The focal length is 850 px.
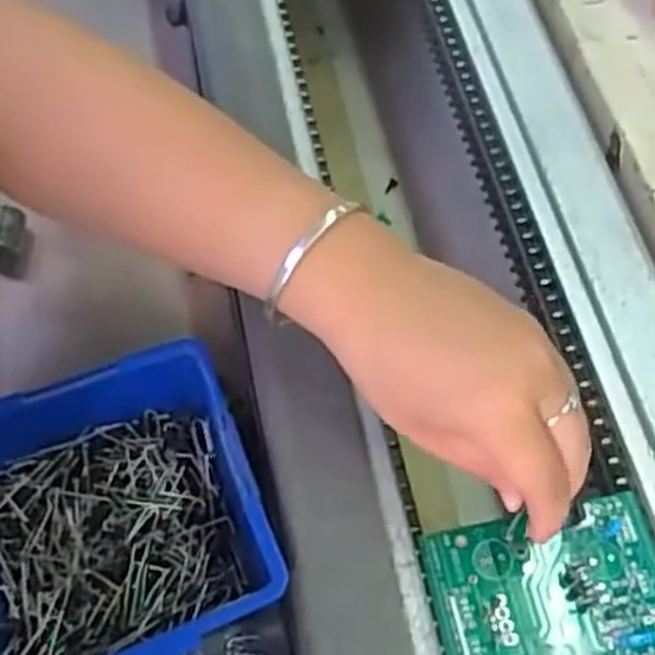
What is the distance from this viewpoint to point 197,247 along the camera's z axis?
0.34 m

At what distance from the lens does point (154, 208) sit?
346 mm

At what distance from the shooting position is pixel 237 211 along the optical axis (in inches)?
12.89

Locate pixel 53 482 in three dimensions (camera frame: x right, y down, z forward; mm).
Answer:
(-115, 66, 372)

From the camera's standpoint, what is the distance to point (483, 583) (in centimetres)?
33.2

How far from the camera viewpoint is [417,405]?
0.30m

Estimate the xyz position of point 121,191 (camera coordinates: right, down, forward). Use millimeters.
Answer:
(-82, -55, 350)

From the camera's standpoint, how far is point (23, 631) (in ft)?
1.15

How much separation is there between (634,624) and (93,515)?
22.5 centimetres

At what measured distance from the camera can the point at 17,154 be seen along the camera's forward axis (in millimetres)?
355

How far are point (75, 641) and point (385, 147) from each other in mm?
417

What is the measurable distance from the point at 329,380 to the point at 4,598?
0.519ft

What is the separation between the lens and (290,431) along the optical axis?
351mm

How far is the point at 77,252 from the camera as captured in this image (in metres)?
0.47

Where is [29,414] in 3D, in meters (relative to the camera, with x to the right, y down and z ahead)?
(-0.124, 0.036, 0.368)

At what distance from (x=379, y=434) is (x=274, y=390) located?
0.156 feet

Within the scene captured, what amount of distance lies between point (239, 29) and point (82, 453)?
0.25m
